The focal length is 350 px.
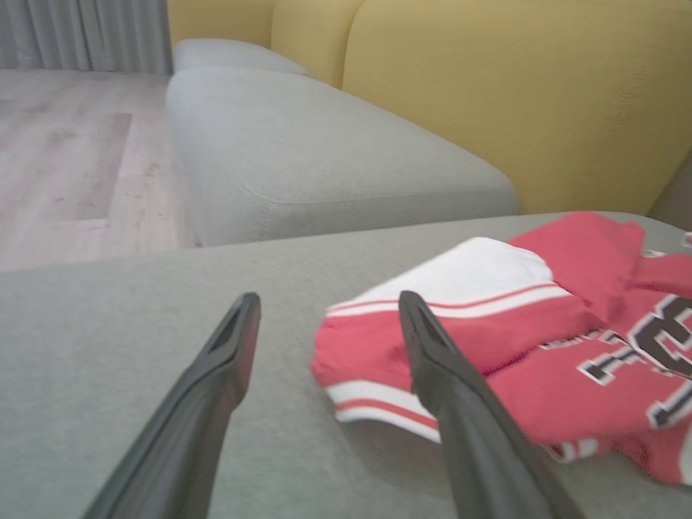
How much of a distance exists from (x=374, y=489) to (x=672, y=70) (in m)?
0.765

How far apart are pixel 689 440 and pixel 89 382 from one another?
29.4cm

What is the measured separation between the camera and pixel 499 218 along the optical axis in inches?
18.65

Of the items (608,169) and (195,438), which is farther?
(608,169)

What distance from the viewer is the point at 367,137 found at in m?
0.672

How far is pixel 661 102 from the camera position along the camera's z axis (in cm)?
58.8

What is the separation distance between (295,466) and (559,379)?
0.409ft

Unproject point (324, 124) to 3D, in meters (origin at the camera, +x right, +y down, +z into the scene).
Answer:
(-0.044, -0.264, 0.699)

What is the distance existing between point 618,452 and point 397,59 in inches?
46.06

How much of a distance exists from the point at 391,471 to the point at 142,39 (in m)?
3.521

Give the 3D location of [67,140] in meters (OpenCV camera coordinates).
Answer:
(-1.166, -0.503, 1.404)

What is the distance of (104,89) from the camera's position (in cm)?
220.6

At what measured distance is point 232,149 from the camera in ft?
1.926

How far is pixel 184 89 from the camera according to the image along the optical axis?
990 millimetres

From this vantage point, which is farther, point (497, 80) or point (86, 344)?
point (497, 80)

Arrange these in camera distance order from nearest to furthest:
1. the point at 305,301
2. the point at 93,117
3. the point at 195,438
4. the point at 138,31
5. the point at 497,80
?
the point at 195,438 < the point at 305,301 < the point at 497,80 < the point at 93,117 < the point at 138,31

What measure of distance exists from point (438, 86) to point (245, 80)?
54.5cm

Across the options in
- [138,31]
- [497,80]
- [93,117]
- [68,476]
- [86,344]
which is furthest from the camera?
[138,31]

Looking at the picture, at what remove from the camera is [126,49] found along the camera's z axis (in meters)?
2.680

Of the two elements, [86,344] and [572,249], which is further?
[572,249]

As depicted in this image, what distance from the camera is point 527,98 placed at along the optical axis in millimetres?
721

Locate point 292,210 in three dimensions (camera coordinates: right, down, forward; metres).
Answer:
(-0.073, -0.066, 0.478)

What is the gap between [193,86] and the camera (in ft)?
3.197
